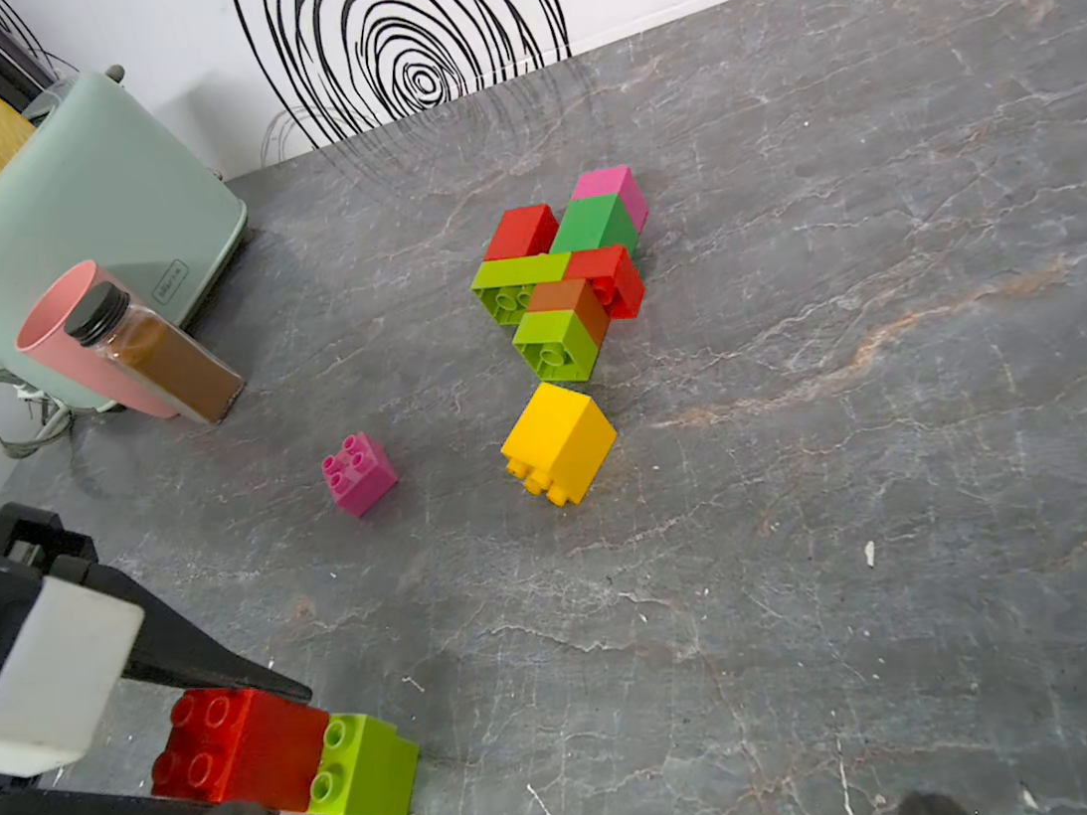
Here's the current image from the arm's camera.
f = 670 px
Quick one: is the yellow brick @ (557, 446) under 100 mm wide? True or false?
True.

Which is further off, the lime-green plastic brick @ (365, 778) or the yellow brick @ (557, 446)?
yellow brick

